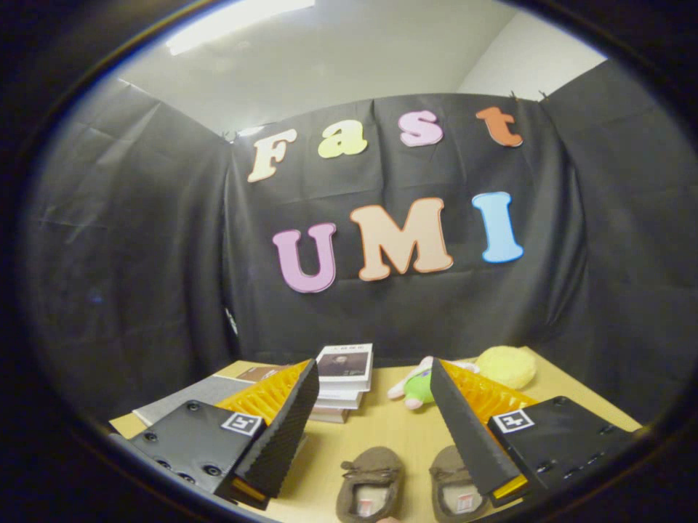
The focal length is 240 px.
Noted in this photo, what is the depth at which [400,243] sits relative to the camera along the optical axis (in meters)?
0.917

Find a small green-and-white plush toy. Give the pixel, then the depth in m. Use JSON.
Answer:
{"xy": [418, 384], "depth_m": 0.470}

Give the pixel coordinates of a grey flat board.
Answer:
(194, 396)

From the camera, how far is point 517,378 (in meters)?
0.387

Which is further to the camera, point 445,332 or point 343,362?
point 445,332

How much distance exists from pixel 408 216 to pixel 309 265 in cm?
48.8

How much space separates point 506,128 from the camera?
78.5cm

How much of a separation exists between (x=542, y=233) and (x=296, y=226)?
1.065 m

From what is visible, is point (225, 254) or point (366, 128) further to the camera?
point (225, 254)

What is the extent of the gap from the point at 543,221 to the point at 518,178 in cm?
24.4

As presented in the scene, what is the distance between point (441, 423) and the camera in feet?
1.229

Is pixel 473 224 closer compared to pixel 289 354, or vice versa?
pixel 473 224

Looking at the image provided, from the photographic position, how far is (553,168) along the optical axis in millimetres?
681

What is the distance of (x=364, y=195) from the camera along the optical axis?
3.200ft

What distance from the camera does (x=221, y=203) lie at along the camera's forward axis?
118.3 centimetres

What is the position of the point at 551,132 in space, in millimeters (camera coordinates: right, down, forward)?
(954, -769, 672)

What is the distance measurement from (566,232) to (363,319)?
984 mm

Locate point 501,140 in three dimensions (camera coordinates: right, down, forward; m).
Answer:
(0.671, -0.661, 0.797)

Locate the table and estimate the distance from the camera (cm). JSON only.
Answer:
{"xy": [411, 428], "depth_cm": 37.8}

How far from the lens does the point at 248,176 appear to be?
1.171 metres
